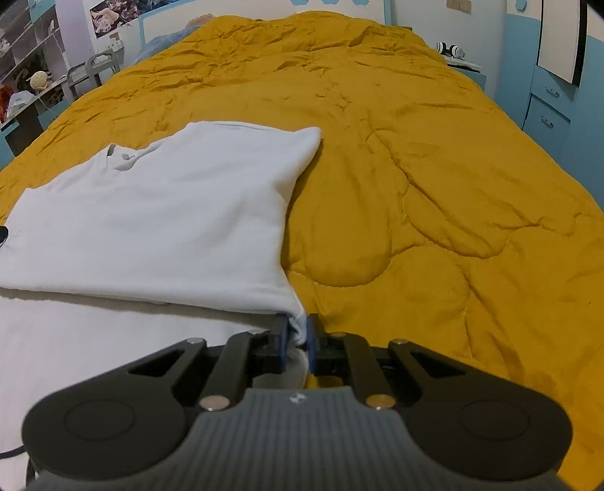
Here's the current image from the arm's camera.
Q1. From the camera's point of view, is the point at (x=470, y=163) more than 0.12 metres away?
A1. Yes

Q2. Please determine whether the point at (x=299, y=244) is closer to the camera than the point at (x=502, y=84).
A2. Yes

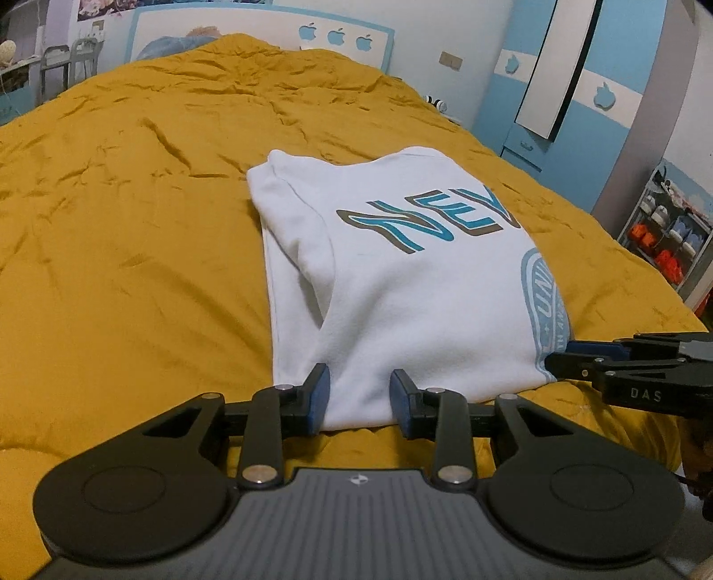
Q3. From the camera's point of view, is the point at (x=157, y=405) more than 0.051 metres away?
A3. Yes

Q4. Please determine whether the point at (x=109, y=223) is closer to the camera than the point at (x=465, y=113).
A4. Yes

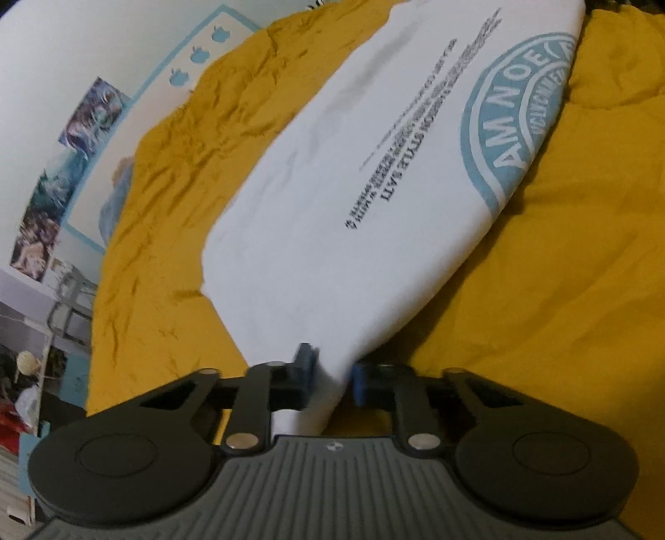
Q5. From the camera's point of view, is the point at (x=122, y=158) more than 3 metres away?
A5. No

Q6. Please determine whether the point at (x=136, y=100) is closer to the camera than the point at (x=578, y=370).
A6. No

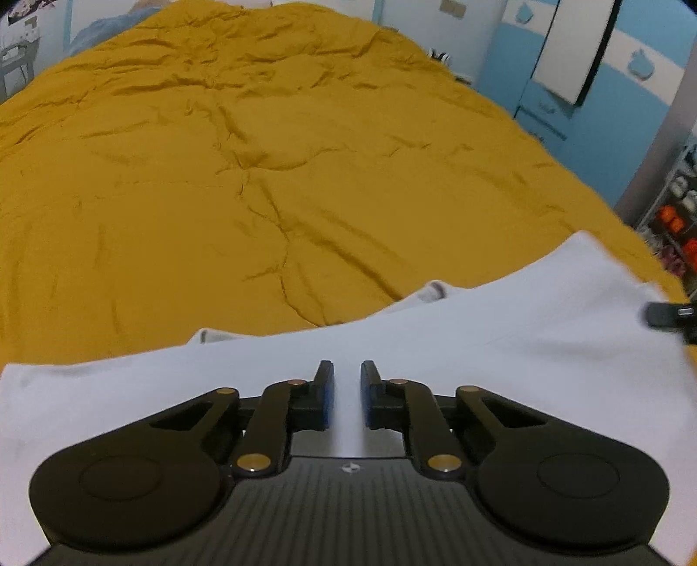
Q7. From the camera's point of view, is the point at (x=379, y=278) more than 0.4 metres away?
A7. No

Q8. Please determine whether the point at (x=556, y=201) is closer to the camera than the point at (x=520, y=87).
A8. Yes

